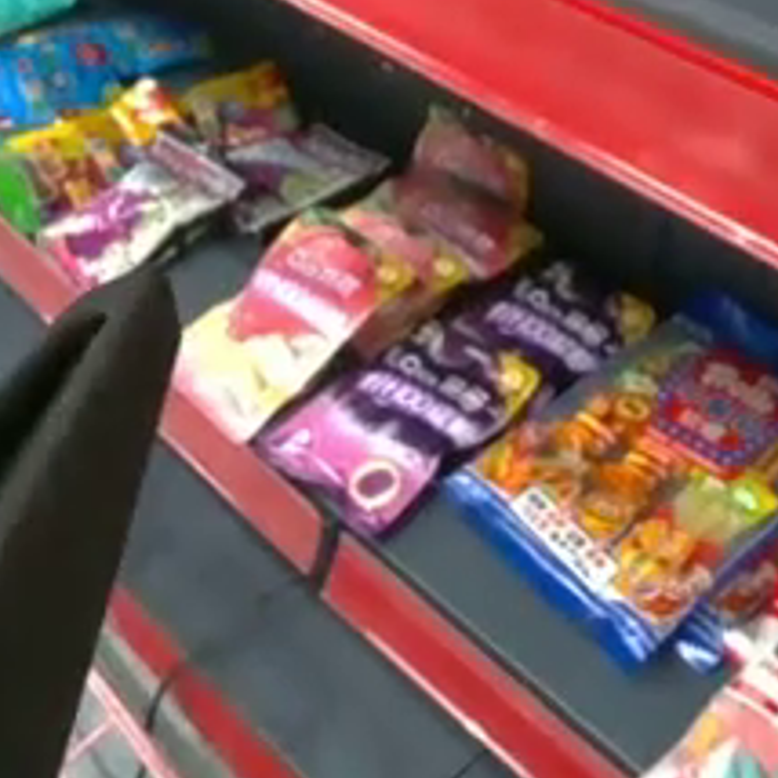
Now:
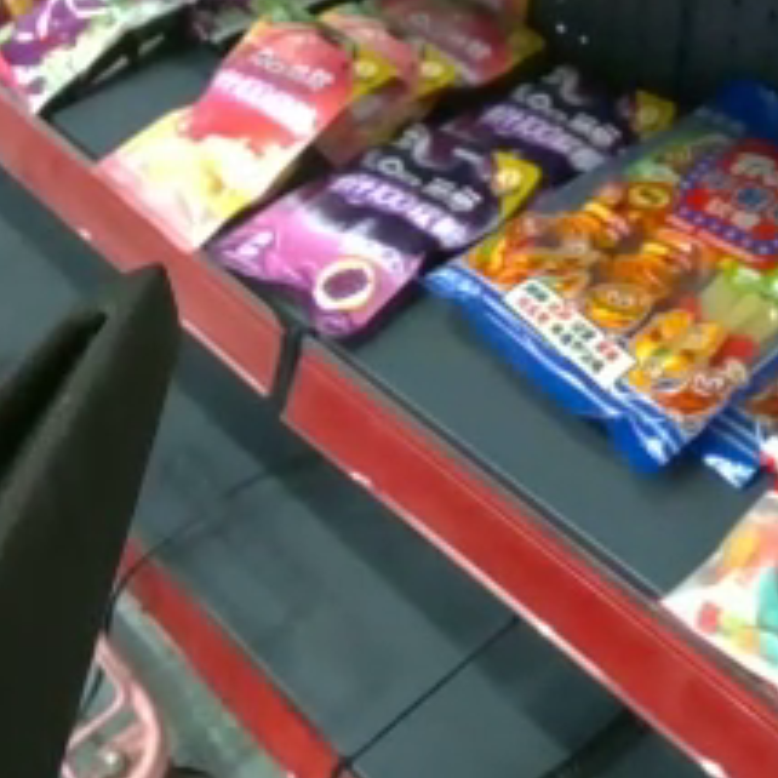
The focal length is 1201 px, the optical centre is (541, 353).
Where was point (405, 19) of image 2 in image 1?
[419, 213]
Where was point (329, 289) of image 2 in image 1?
[361, 487]
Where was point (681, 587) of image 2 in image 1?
[656, 768]
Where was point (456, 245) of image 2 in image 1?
[468, 445]
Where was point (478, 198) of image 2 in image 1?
[486, 396]
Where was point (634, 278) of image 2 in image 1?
[619, 487]
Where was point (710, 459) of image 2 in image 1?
[682, 648]
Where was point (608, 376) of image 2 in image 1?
[597, 581]
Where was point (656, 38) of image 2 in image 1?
[639, 238]
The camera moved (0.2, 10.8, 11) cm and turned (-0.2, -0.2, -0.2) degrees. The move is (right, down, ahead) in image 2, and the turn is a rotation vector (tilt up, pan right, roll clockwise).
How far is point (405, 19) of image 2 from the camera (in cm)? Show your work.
Same point in image 1: (419, 213)
Lens distortion: small
Without the rotation = (419, 213) rotated by (0.2, 0.2, 0.2) degrees = (424, 208)
Disparity in y = 208 - 19 = 189 px
Pixels from centre = 208 - 353 = -145 px
Depth = (focal length * move down - pixels from centre * move ahead) / disparity = (1201 * 10.8 - (-145) * 11) / 189 = (12970.8 - (-1595)) / 189 = 14565.8 / 189 = 77.1 cm
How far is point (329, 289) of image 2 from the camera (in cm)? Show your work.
Same point in image 1: (361, 487)
Lens distortion: small
Without the rotation = (361, 487) rotated by (0.2, 0.2, 0.2) degrees = (365, 482)
Disparity in y = 482 - 289 = 193 px
Pixels from centre = 482 - 353 = 129 px
Depth = (focal length * move down - pixels from centre * move ahead) / disparity = (1201 * 10.8 - 129 * 11) / 193 = (12970.8 - 1419) / 193 = 11551.8 / 193 = 59.9 cm
